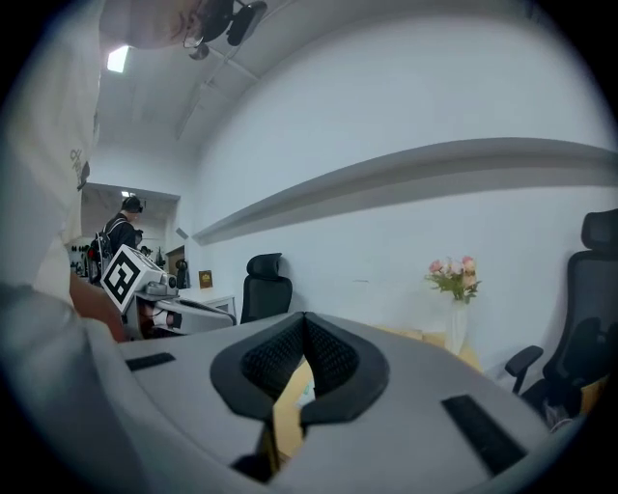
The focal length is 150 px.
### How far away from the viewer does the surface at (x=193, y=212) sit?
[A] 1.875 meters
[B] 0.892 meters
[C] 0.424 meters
A

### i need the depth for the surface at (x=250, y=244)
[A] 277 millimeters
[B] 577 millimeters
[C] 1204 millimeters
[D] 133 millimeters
C

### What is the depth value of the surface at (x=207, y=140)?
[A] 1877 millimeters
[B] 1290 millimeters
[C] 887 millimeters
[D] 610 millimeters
A

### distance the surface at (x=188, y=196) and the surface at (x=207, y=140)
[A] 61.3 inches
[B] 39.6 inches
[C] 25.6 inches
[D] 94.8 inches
B

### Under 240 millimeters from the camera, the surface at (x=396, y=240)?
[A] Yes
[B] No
B

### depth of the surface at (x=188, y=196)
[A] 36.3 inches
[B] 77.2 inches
B

